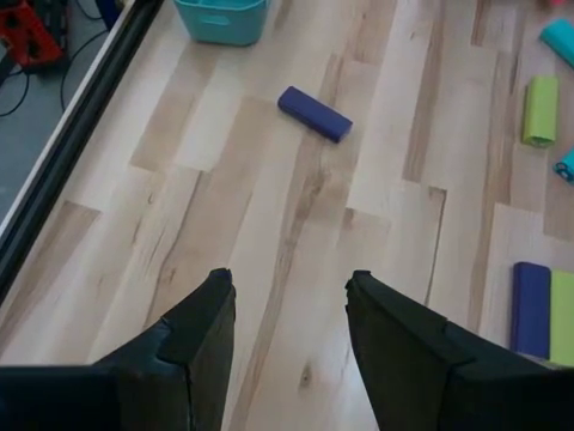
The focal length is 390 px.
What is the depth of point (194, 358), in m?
0.062
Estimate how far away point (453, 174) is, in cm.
37.1
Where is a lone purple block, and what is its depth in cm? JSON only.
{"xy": [316, 114], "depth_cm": 38.5}
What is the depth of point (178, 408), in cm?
5.5
